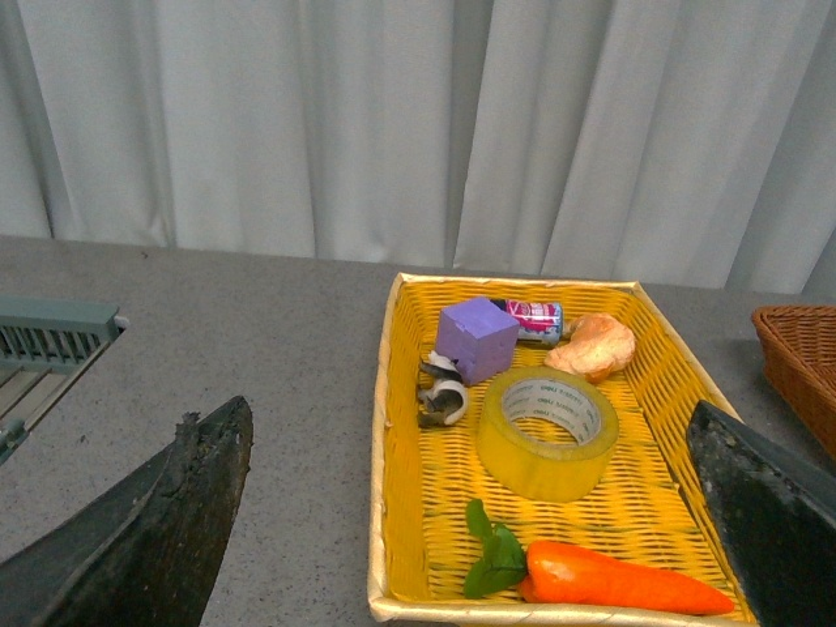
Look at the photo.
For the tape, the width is 10.4 cm.
